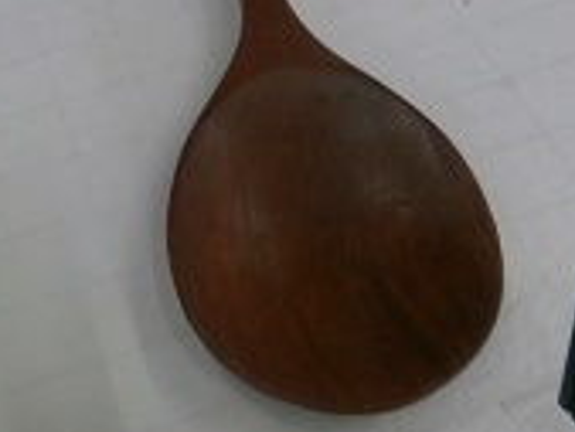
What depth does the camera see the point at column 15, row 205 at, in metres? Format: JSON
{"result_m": 0.186}
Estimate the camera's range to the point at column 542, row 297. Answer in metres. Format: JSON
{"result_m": 0.187}
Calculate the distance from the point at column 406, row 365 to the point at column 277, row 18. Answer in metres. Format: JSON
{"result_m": 0.100}
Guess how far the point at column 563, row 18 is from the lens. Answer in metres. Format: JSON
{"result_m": 0.233}
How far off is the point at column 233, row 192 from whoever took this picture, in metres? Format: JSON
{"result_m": 0.178}
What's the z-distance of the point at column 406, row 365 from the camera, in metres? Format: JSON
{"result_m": 0.160}
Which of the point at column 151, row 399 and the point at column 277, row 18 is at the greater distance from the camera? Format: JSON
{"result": "point at column 277, row 18"}
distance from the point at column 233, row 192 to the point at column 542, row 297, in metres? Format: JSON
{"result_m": 0.076}
